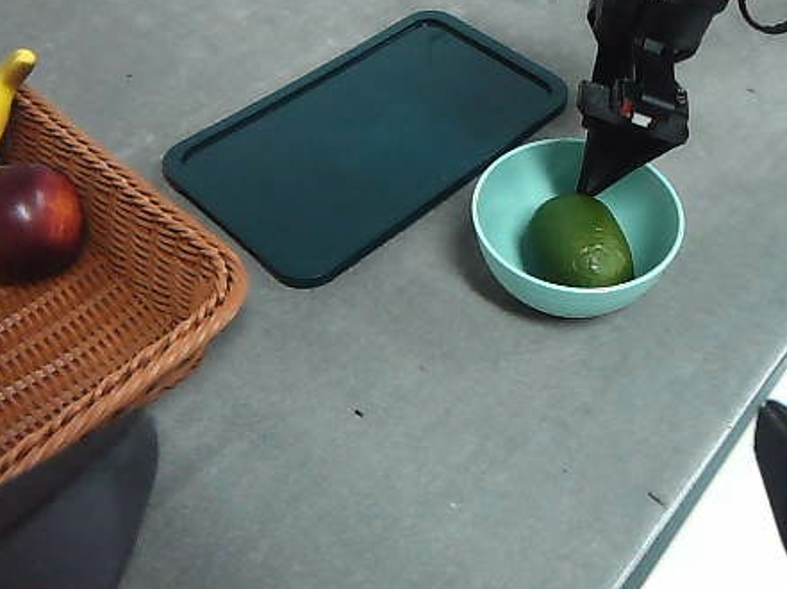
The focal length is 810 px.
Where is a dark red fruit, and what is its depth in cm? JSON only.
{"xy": [20, 220], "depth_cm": 44.2}
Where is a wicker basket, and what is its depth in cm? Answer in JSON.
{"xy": [91, 322], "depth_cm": 46.2}
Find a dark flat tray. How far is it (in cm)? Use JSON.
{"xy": [359, 132], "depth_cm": 57.9}
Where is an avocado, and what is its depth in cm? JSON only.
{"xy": [575, 241], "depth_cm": 45.7}
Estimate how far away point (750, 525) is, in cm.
39.9
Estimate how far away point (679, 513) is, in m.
0.404
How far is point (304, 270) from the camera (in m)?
0.492
